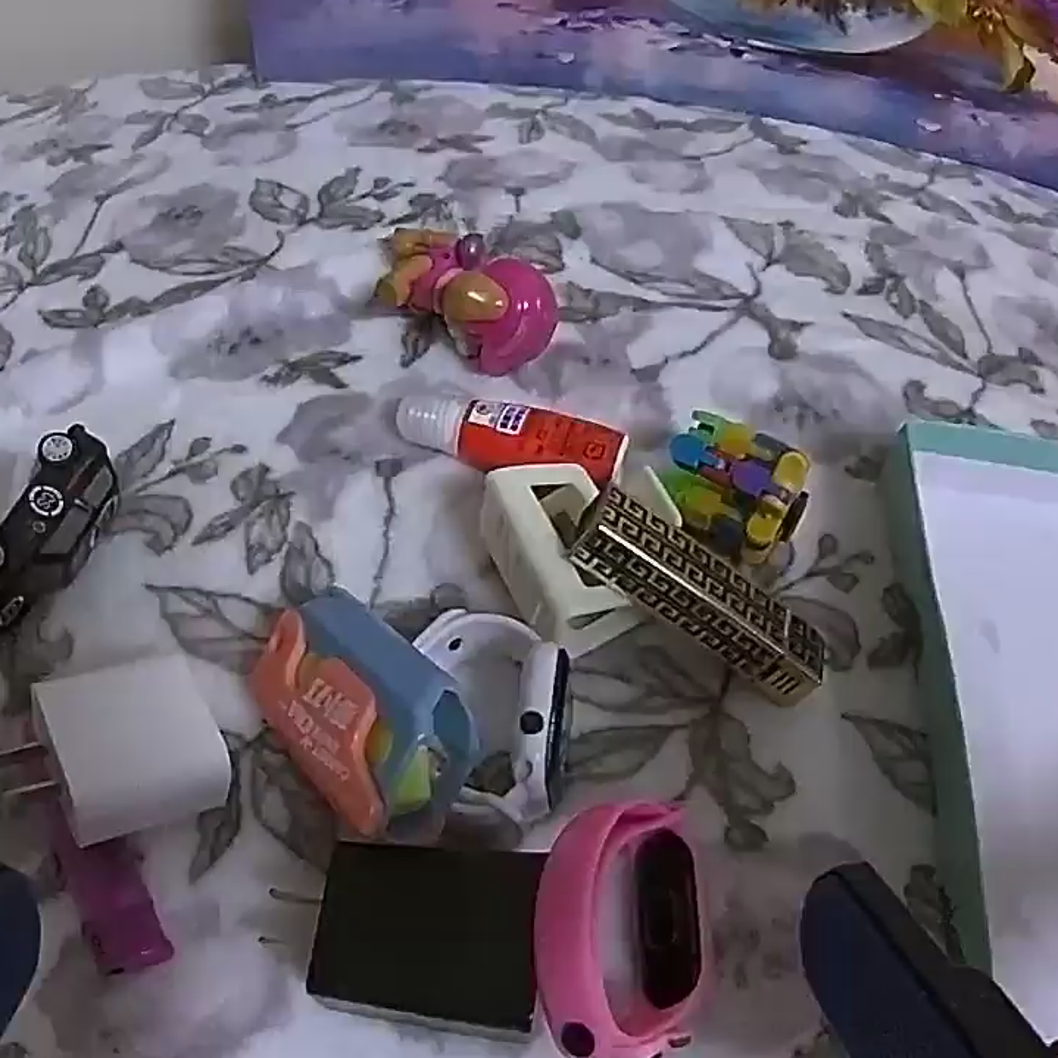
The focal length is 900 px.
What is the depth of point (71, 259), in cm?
38.2
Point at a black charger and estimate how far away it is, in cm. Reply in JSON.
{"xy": [430, 941], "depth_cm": 18.8}
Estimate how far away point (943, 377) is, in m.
0.31
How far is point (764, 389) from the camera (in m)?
0.31
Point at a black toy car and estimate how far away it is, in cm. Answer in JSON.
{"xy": [38, 526], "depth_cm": 25.6}
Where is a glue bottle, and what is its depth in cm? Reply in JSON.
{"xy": [512, 434], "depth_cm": 27.9}
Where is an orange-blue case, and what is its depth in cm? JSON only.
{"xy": [358, 709], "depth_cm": 20.5}
